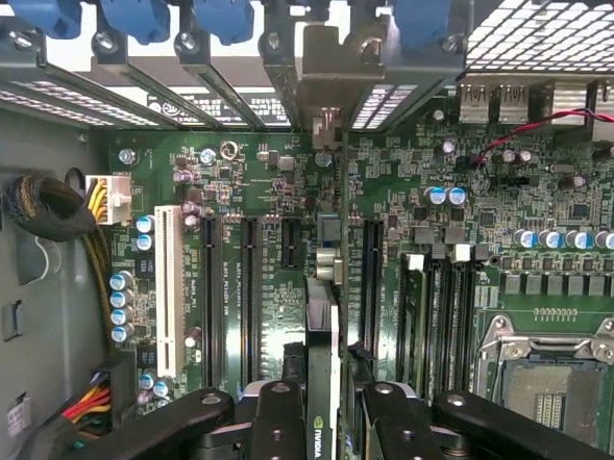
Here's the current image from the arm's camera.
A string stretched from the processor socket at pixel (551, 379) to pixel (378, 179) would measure fourteen centimetres.
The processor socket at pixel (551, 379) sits twenty-one centimetres from the camera.
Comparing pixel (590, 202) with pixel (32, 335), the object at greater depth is pixel (590, 202).
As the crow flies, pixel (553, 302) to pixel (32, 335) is twenty-four centimetres.
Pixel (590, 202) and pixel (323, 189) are thirteen centimetres apart.
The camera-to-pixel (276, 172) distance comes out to twenty-one centimetres.
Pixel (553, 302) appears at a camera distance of twenty-one centimetres.
